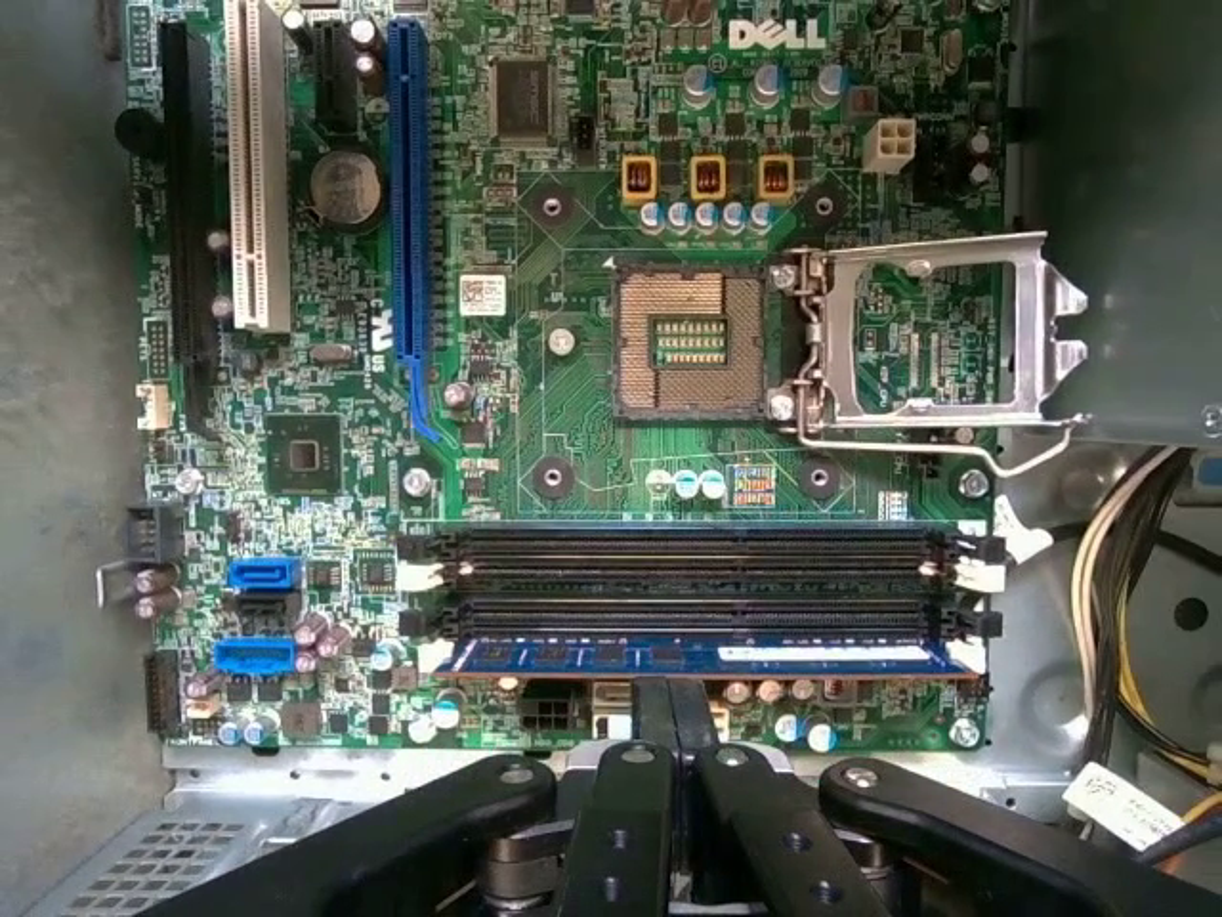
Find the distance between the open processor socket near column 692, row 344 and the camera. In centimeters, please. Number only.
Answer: 21.0
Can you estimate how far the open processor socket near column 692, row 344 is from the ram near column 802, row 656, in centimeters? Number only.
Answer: 8.8
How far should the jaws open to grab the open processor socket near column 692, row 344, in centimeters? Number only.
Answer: 4.0
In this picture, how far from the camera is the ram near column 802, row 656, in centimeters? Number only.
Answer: 19.4
